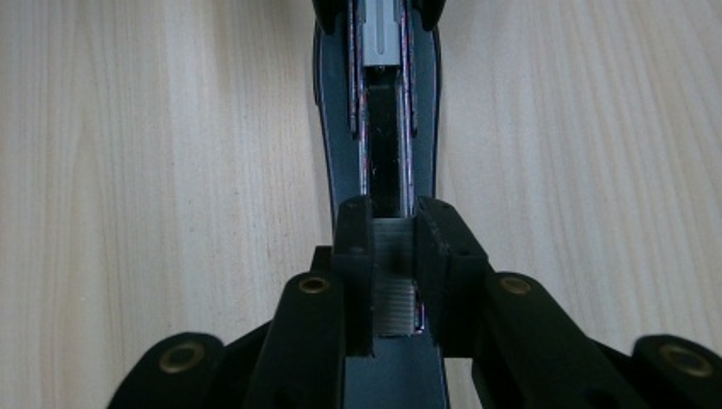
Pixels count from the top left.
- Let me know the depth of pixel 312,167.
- approximately 16.2cm
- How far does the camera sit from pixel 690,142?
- approximately 16.0cm
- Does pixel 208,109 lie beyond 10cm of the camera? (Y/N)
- Y
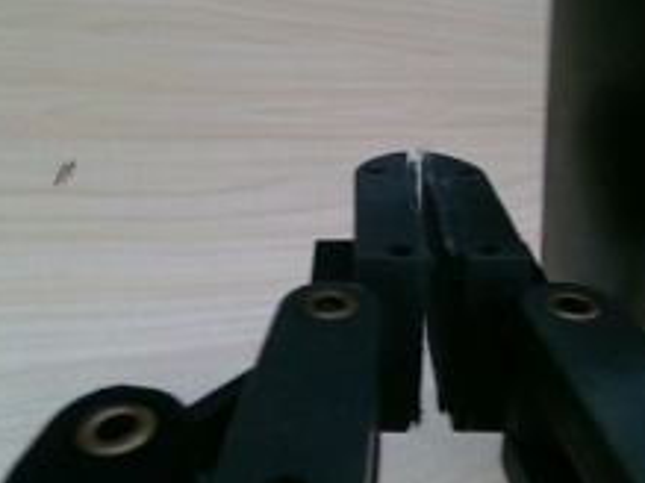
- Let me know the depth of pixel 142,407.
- approximately 6.4cm
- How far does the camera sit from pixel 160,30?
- approximately 35.8cm
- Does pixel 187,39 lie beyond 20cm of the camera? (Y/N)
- Y
